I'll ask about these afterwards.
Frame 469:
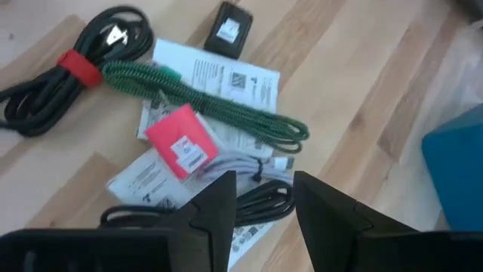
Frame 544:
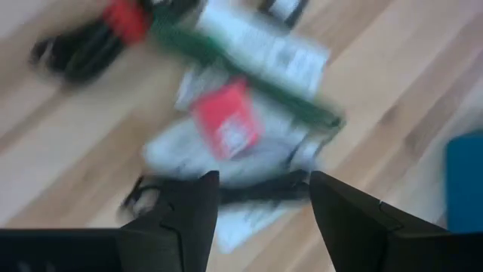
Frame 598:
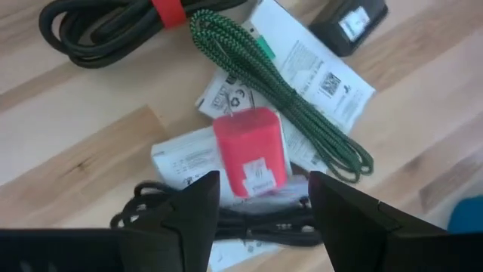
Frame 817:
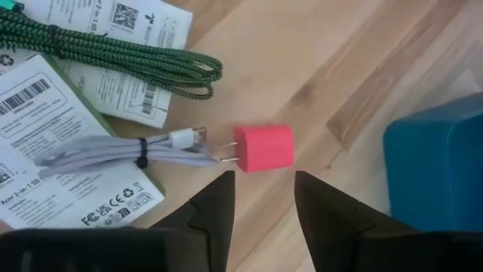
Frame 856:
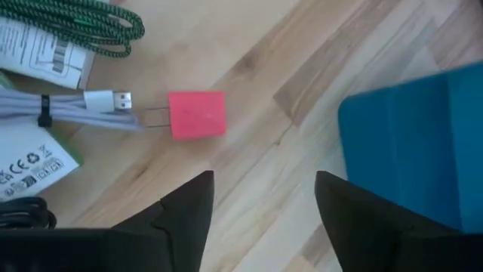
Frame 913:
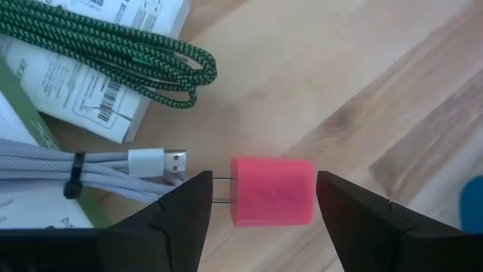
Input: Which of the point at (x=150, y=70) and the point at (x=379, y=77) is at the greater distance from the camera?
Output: The point at (x=379, y=77)
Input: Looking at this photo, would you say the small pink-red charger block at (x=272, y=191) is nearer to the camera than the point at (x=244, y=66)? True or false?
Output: True
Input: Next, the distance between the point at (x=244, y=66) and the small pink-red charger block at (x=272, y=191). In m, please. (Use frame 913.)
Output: 0.076 m
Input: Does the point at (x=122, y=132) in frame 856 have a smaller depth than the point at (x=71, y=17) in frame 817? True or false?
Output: False
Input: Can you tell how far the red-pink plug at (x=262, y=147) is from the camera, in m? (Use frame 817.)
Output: 0.179 m
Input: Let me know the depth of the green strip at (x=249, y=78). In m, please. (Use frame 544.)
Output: 0.187 m
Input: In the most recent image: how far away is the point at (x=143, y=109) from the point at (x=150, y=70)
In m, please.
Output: 0.025 m
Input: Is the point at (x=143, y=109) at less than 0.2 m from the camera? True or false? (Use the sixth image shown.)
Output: True
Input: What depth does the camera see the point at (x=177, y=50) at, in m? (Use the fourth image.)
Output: 0.161 m
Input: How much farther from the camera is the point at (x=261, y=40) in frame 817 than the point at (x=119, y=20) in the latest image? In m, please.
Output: 0.086 m
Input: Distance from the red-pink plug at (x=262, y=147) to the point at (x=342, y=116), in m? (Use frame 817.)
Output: 0.105 m
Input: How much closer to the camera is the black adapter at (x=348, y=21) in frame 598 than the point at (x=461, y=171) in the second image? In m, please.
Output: 0.140 m
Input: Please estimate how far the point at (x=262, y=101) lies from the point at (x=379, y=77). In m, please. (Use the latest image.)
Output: 0.082 m
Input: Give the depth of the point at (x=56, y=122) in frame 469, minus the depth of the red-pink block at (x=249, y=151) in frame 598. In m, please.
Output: 0.050 m
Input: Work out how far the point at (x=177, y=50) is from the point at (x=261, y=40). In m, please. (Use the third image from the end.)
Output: 0.077 m
